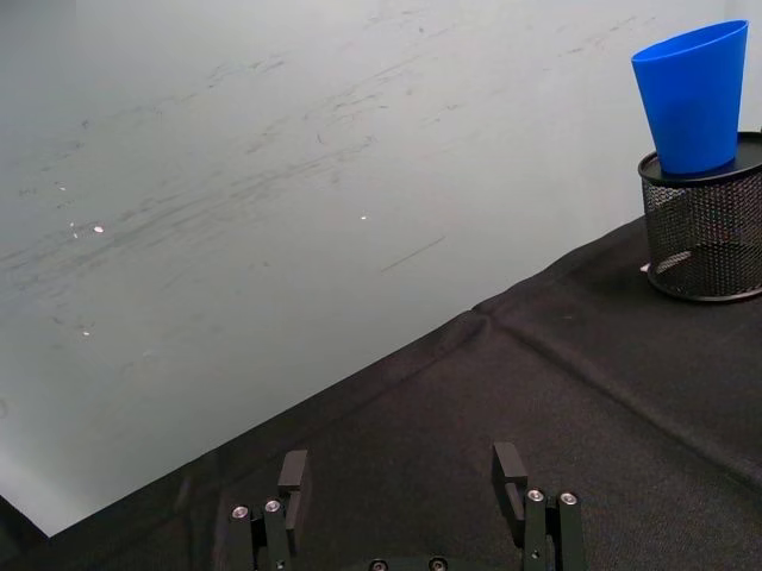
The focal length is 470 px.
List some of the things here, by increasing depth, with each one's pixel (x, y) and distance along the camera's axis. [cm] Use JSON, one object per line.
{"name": "blue plastic cup", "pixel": [689, 83], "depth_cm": 28.5}
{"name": "black mesh container", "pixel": [704, 230], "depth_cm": 32.0}

